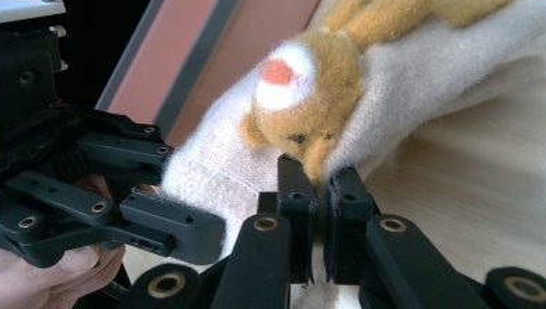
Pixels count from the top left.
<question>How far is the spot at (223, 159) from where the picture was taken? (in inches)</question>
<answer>4.5 in, roughly.</answer>
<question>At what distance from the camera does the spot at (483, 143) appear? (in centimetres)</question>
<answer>I'd say 15.0 cm.</answer>
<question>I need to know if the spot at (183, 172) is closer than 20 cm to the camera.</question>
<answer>Yes.</answer>
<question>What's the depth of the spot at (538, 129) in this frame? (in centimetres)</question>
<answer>13.6 cm or so.</answer>
